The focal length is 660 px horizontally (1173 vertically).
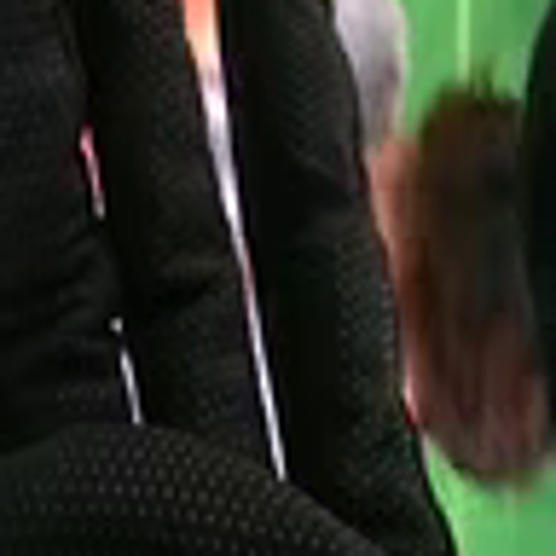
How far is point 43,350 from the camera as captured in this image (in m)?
0.07

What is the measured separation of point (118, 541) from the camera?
7.1 cm

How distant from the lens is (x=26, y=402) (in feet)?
0.25

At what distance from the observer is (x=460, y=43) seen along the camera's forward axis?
4.363 ft

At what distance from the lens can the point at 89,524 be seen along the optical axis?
2.80 inches

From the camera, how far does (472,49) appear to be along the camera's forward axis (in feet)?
4.39

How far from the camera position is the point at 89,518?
0.07 meters
